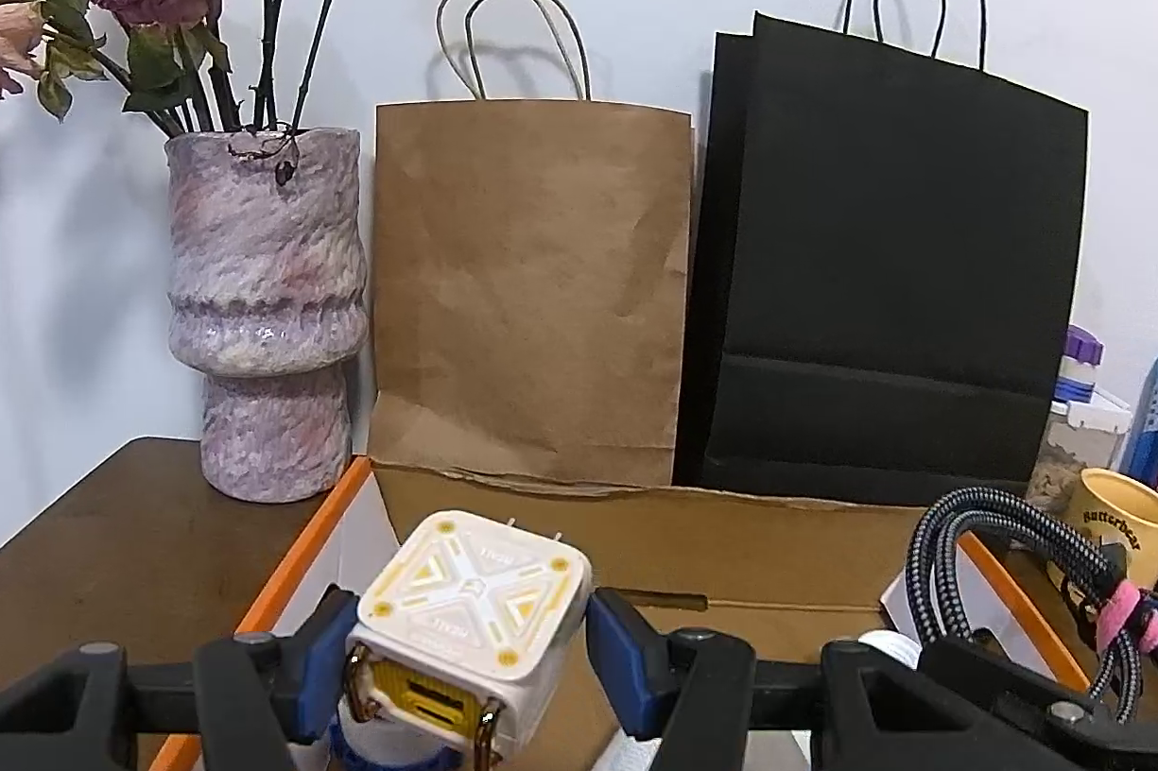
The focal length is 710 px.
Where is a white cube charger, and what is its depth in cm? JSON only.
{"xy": [461, 633], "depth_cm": 13.1}
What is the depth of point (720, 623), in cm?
36.0
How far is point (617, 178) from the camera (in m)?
0.411
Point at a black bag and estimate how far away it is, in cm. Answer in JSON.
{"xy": [887, 241], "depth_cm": 35.4}
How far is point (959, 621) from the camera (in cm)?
13.3
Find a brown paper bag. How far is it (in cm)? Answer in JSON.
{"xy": [529, 228], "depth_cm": 42.8}
